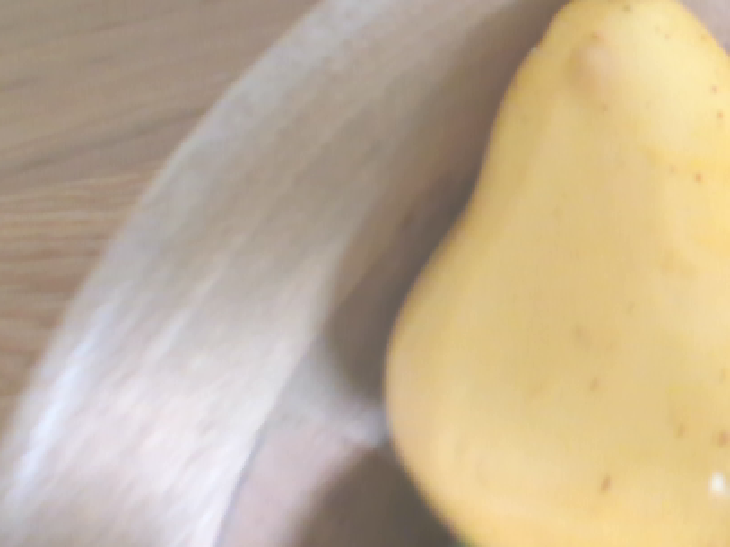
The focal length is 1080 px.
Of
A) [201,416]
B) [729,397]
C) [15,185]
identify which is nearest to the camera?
[729,397]

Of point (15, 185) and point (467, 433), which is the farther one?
point (15, 185)

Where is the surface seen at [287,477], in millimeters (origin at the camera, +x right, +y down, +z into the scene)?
(-14, 37, 196)

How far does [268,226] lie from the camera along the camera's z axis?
17.0cm

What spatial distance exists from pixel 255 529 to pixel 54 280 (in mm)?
107

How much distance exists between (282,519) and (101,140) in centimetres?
12.1

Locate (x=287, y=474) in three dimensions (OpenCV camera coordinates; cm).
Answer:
(-1.4, 3.6, 19.6)

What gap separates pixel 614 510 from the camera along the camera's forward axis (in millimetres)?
151

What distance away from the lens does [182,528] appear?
7.29 inches

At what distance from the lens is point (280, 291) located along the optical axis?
0.18m

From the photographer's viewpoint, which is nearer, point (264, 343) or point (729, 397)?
point (729, 397)

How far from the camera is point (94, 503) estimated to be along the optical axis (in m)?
0.17

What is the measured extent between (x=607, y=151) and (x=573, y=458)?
0.04m

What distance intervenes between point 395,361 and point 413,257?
0.02 meters

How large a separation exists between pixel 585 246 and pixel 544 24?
0.04 meters

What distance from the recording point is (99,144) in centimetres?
27.5

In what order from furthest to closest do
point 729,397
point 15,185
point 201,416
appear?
1. point 15,185
2. point 201,416
3. point 729,397

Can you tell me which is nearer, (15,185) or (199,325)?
(199,325)

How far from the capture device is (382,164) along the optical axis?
174 mm

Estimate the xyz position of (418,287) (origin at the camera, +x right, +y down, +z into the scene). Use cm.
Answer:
(0.9, 0.2, 17.3)

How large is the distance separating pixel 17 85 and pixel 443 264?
0.15 m

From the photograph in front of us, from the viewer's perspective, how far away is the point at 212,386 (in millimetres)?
178

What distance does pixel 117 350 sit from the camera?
16.6 centimetres
